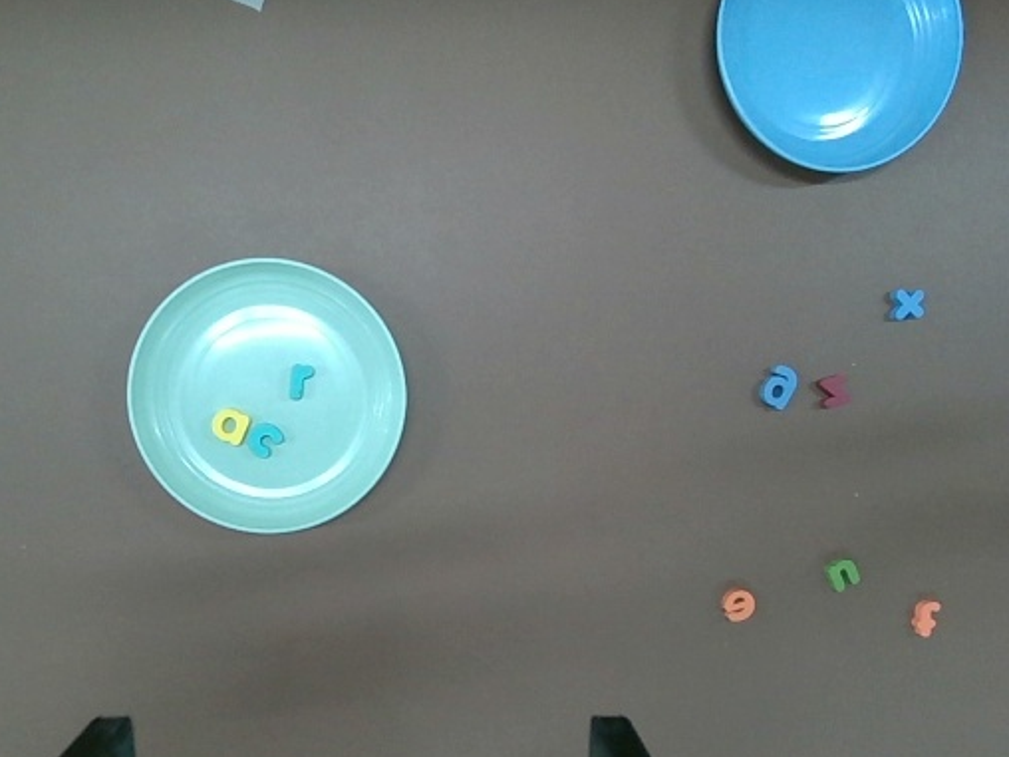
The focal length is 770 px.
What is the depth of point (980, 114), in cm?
62.0
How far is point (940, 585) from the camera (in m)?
0.656
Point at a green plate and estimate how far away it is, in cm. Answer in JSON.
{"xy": [231, 336], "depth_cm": 56.4}
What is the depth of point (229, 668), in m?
0.592
